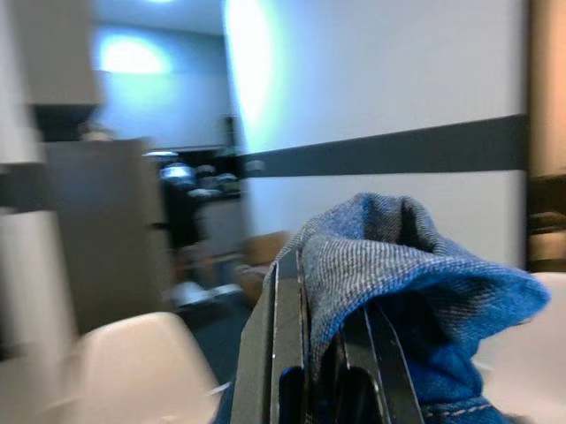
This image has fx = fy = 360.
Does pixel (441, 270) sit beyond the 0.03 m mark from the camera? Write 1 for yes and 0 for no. 1
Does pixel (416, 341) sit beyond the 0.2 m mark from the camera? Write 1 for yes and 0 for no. 0
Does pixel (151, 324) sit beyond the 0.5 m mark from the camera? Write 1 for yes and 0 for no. 1
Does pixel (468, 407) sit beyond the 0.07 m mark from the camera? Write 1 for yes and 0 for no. 1
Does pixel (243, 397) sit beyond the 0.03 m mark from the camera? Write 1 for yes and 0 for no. 1
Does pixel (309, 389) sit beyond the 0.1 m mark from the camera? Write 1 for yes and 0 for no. 0
